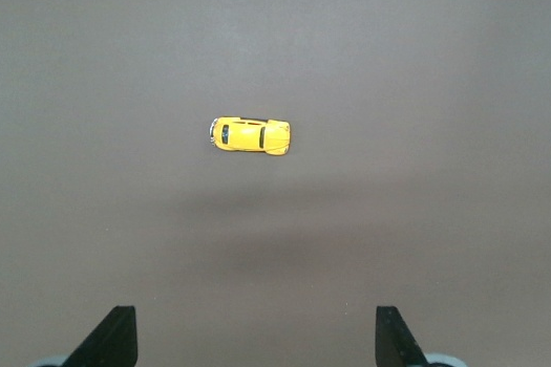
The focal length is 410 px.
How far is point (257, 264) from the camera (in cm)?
61.0
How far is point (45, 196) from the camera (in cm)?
58.7
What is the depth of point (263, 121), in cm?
57.1
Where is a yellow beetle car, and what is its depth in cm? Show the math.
Location: (232, 134)
Opposite edges: (210, 132), (290, 138)
Size in pixels = sqrt((290 - 210)^2 + (138 - 132)^2) = 80 px
True size ≈ 11.2 cm
Distance from the camera = focal length * true size / size in pixels = 410 * 11.2 / 80 = 57.4 cm
